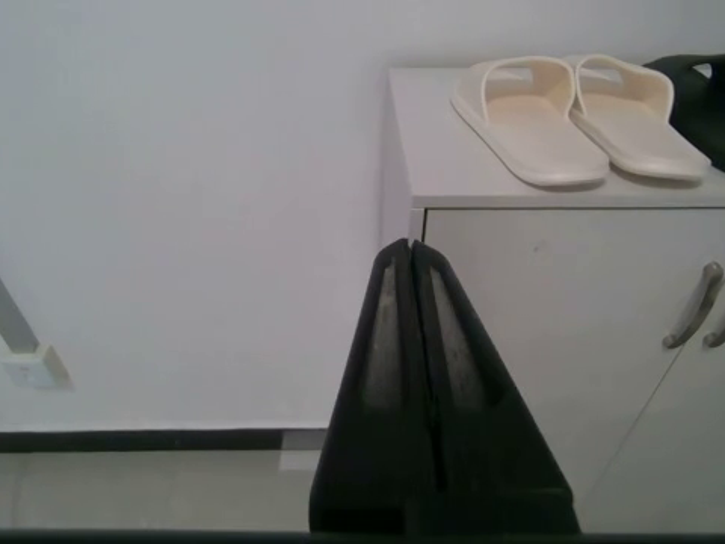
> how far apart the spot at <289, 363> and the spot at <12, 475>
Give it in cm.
50.0 centimeters
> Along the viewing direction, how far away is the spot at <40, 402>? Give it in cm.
74.0 centimeters
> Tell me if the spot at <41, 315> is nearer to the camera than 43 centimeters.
no
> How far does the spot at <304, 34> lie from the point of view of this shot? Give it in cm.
44.9 centimeters
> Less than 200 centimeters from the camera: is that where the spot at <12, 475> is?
yes
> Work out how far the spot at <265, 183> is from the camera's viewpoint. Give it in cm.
53.1 centimeters
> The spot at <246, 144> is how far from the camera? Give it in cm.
50.5 centimeters
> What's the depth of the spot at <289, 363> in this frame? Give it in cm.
70.5 centimeters
